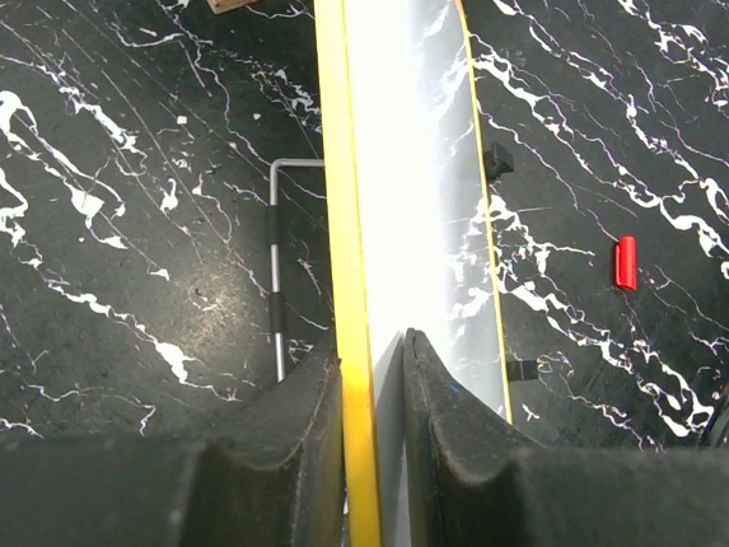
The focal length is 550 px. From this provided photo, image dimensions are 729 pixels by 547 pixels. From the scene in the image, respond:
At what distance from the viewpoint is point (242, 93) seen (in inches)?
14.87

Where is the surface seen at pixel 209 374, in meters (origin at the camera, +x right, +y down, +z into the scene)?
(-0.096, 0.063, 0.343)

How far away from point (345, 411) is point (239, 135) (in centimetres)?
29.7

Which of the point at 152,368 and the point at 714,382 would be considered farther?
the point at 714,382

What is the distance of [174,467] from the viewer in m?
0.035

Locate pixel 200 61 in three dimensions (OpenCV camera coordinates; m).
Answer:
(-0.111, -0.143, 0.375)

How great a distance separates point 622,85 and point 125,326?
430 millimetres

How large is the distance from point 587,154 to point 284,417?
0.418m

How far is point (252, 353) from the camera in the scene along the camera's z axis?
351mm

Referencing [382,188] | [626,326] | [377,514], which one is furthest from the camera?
[626,326]

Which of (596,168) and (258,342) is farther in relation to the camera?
(596,168)

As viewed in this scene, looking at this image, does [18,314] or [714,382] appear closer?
[18,314]

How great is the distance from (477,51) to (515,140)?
0.077m

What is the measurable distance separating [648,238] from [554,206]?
8.9 cm

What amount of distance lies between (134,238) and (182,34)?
0.144 metres

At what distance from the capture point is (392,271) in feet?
0.453

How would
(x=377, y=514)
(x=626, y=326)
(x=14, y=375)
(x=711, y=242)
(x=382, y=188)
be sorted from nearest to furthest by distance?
1. (x=377, y=514)
2. (x=382, y=188)
3. (x=14, y=375)
4. (x=626, y=326)
5. (x=711, y=242)

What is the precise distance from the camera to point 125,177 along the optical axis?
1.150ft

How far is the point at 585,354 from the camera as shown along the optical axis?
1.340 feet

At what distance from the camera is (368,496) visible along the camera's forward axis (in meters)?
0.111

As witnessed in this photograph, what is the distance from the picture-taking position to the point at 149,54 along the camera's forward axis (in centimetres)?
36.7

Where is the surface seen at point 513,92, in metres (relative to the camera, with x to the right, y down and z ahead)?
(0.118, -0.144, 0.431)

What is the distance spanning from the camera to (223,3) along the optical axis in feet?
1.243
